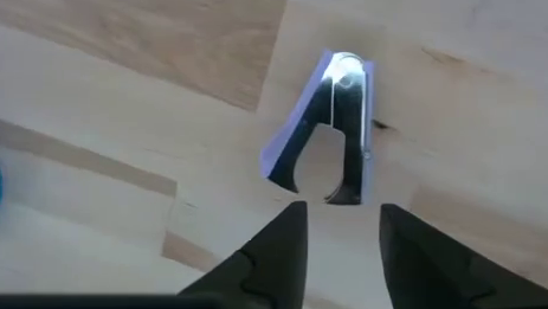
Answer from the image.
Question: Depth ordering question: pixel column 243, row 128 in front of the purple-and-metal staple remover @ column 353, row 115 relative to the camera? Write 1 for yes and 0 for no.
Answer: 0

